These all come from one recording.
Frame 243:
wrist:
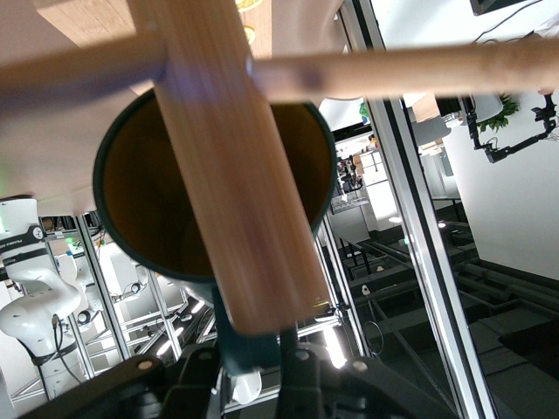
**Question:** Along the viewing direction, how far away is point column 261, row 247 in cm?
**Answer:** ~7.8 centimeters

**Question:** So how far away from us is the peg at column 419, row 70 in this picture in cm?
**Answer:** ~7.2 centimeters

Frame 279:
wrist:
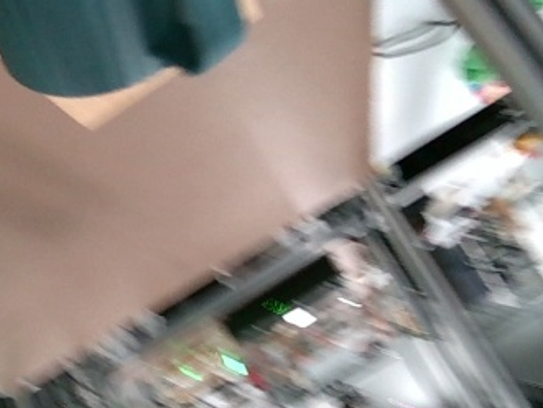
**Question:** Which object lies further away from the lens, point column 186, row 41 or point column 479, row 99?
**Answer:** point column 479, row 99

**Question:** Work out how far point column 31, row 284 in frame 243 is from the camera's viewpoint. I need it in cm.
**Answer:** ~101.2 centimeters

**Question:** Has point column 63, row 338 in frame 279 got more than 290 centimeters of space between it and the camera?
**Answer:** no

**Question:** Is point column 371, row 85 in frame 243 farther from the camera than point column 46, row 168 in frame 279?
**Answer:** no

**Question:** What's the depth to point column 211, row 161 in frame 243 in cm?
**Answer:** ~7.6 centimeters

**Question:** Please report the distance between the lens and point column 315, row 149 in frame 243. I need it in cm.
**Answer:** ~12.2 centimeters

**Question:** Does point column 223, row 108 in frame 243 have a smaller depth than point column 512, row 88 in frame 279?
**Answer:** yes

